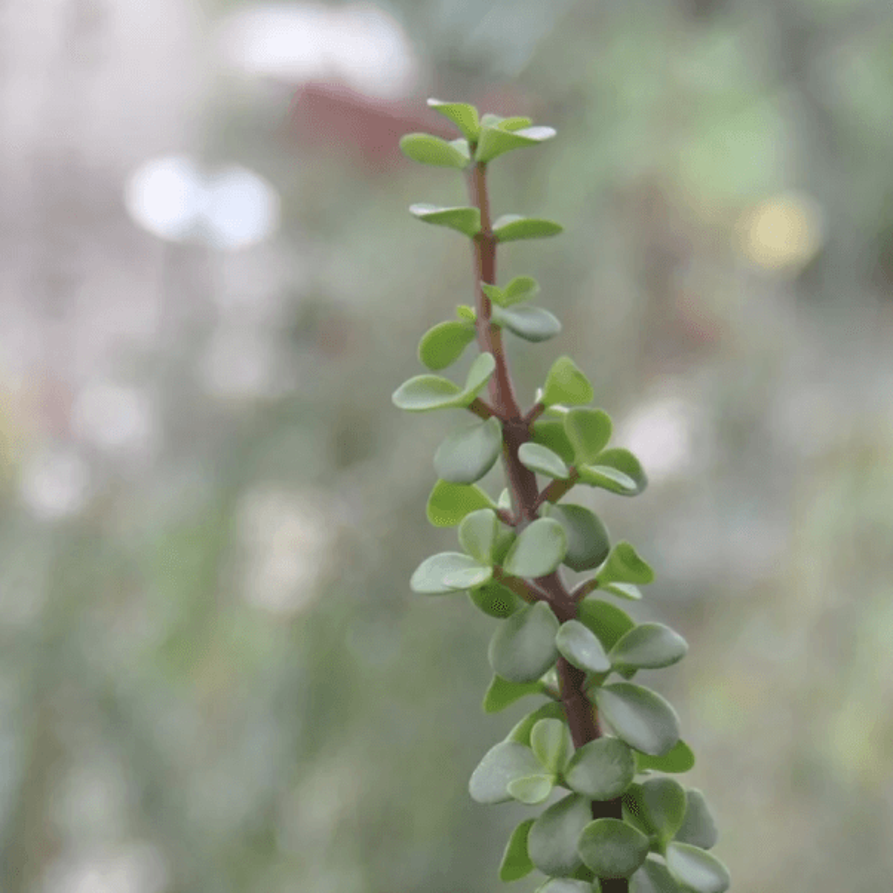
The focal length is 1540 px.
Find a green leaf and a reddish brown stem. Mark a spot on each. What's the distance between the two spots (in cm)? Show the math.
Green leaf: at (638, 717), depth: about 23.3 cm
Reddish brown stem: at (527, 490), depth: about 24.8 cm
Offset in the image plane: about 3.8 cm
Depth offset = 24.8 - 23.3 = 1.5 cm
Distance = sqrt(offset in the image plane^2 + depth offset^2) = sqrt(3.8^2 + 1.5^2) = 4.1 cm
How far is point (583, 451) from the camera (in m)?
0.245
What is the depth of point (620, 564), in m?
0.247
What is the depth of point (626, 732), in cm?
22.9
